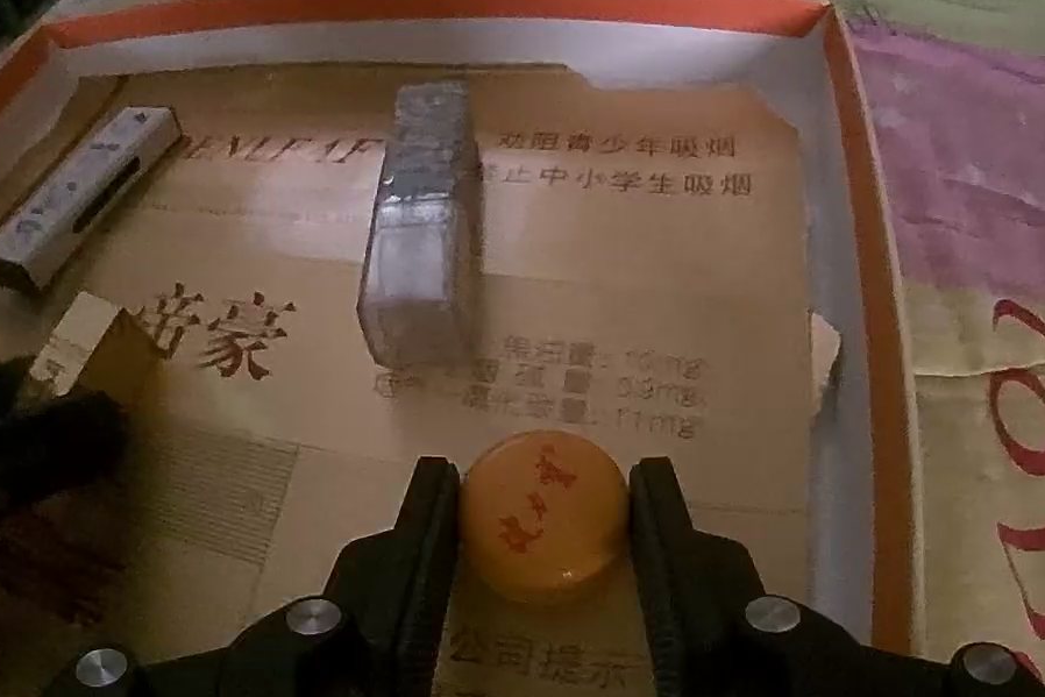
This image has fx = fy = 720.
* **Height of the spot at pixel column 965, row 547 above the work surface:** 0.0 cm
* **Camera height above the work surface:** 12.9 cm
